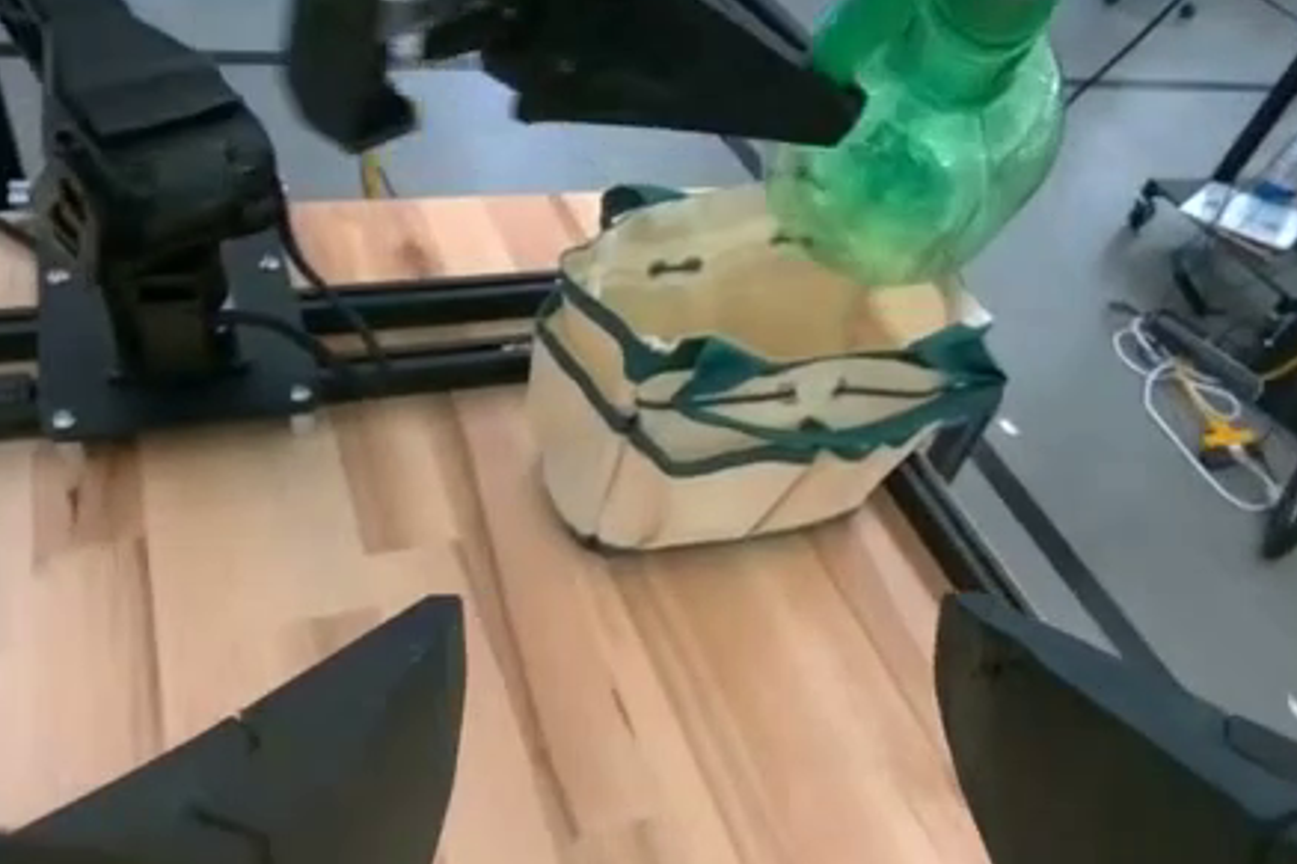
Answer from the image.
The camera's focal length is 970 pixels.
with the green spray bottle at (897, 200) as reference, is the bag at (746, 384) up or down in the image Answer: Down.
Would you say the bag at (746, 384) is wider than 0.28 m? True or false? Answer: False.
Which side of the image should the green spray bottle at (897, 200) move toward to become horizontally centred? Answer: Left.
